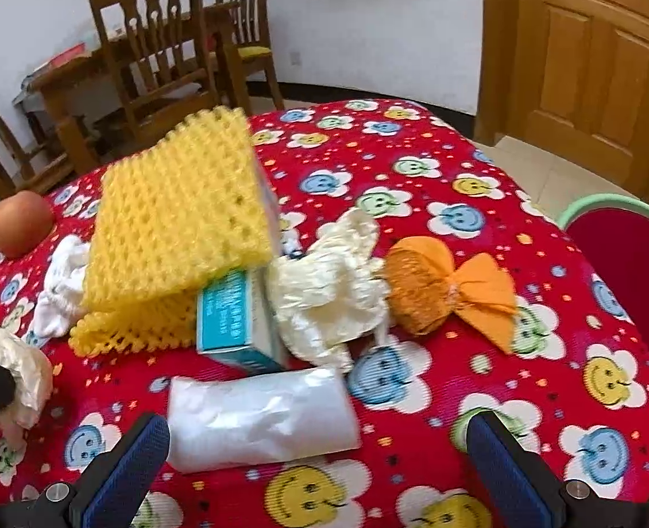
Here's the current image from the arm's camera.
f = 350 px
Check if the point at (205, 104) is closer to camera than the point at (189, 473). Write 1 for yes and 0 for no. 0
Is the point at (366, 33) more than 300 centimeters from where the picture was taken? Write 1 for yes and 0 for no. 0
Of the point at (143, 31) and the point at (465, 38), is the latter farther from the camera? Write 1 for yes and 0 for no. 1
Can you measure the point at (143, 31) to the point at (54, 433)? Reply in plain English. Best guess: 116.4 centimeters.
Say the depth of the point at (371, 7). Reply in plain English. The point at (371, 7) sits about 141.8 centimeters away.
